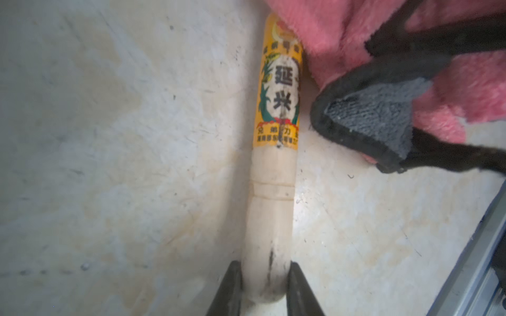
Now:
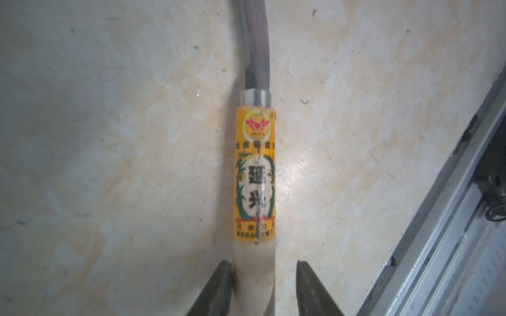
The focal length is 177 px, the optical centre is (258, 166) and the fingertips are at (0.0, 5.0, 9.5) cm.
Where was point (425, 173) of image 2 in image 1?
[448, 253]
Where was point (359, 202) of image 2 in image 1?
[389, 277]
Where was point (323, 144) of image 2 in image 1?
[362, 217]
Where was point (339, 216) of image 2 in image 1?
[370, 289]
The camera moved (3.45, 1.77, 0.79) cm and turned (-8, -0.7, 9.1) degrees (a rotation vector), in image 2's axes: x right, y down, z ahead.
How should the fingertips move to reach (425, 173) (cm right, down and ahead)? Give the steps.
In image 1: (448, 253)
Lens distortion: small
Corrected for the turn = (448, 253) rotated by (8, 0.7, -9.1) degrees = (453, 196)
Disparity in x = 453 - 425 = 28 px
Pixels from centre = 453 - 258 = 195 px
Depth = (focal length * move right - pixels from centre * move ahead) / disparity = (177 * 3.45 - 195 * 0.79) / 28 = (610.65 - 154.05) / 28 = 456.6 / 28 = 16.3 cm
Right of the camera = (x - centre x) * depth / focal length = (425 - 258) * 16.3 / 177 = 15.4 cm
Down from the camera = (y - centre y) * depth / focal length = (173 - 166) * 16.3 / 177 = 0.6 cm
Offset = (right, down, depth) - fingertips = (15.4, 0.6, 16.3) - (0.0, 5.0, 9.5) = (15.4, -4.4, 6.8) cm
Between the fingers? no
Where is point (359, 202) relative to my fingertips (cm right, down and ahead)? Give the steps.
In image 1: (389, 277)
Lens distortion: small
Corrected for the turn = (389, 277) rotated by (8, 0.7, -9.1) degrees = (397, 226)
Disparity in x = 397 - 359 = 38 px
Pixels from centre = 397 - 258 = 139 px
Depth = (focal length * move right - pixels from centre * move ahead) / disparity = (177 * 3.45 - 139 * 0.79) / 38 = (610.65 - 109.81) / 38 = 500.84 / 38 = 13.2 cm
Right of the camera: about 7.5 cm
Down from the camera: about 2.5 cm
Offset = (right, down, depth) - fingertips = (7.5, 2.5, 13.2) - (0.0, 5.0, 9.5) = (7.5, -2.5, 3.7) cm
Between the fingers? no
